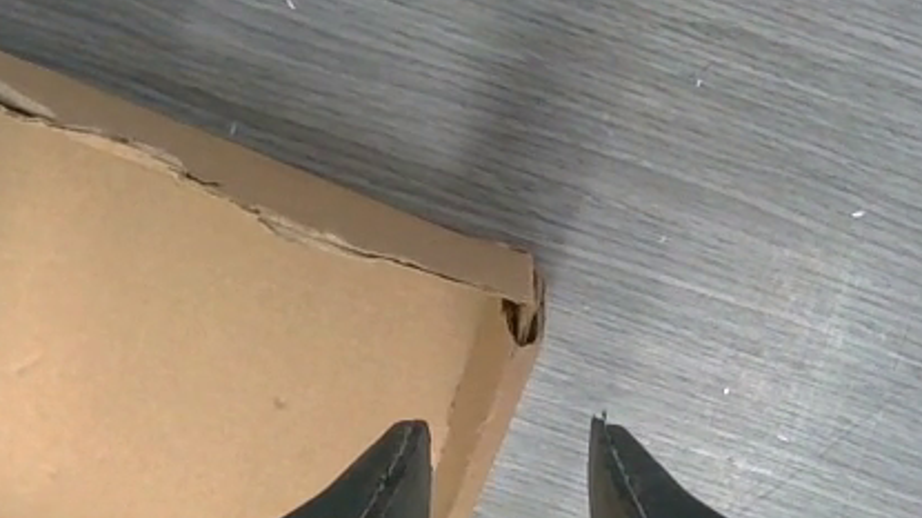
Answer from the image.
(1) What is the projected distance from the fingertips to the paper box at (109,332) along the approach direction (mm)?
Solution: 76 millimeters.
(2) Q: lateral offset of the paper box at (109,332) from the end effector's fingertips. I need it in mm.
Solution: Left: 113 millimeters.
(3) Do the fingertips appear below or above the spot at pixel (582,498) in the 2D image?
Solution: Above.
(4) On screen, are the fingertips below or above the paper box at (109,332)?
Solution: Below.
